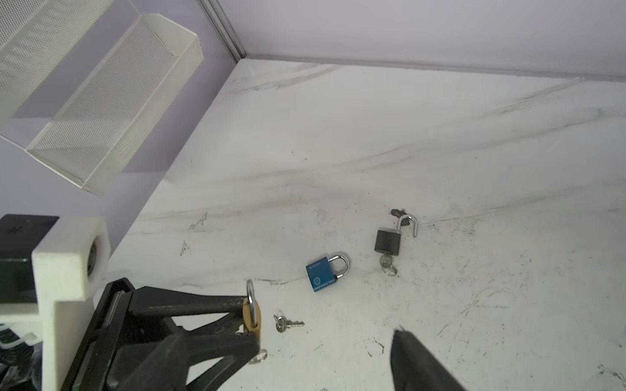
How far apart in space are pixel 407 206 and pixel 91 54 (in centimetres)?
60.7

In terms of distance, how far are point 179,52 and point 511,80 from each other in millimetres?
602

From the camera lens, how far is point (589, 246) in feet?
1.196

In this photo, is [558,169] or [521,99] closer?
[558,169]

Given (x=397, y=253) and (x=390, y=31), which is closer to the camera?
(x=397, y=253)

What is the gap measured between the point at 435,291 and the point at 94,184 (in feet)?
1.730

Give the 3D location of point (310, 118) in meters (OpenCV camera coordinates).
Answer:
(-0.007, -0.147, 0.584)

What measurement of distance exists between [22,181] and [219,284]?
0.391 metres

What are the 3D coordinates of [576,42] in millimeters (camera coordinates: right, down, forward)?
(365, -201, 433)

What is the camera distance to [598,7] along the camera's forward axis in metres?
0.391

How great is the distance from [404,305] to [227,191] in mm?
366

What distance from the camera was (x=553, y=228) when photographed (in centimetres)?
38.2

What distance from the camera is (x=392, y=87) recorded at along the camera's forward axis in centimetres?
55.2

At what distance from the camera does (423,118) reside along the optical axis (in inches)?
19.81

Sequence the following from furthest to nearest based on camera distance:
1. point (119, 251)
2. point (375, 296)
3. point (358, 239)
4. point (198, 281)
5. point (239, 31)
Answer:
point (239, 31), point (119, 251), point (198, 281), point (358, 239), point (375, 296)

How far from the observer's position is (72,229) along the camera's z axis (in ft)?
0.435

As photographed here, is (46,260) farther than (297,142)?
No

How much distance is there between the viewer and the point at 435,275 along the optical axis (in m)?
0.397

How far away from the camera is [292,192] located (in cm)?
52.0

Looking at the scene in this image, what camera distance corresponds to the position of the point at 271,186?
540 mm

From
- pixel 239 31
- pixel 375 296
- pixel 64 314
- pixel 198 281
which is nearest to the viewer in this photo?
pixel 64 314

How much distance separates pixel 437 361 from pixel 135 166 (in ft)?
2.324

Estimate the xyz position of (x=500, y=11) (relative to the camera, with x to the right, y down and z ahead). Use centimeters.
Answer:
(27.1, -25.2, 43.9)
